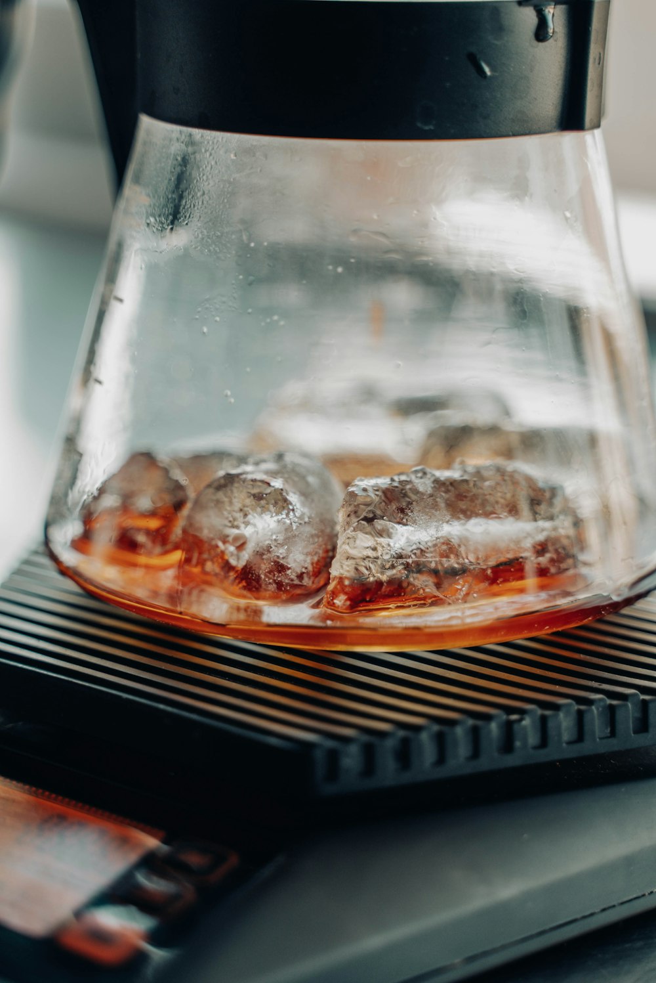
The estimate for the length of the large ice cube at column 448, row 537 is 4.4 centimeters.
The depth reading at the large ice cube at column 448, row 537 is 32.3 centimeters.
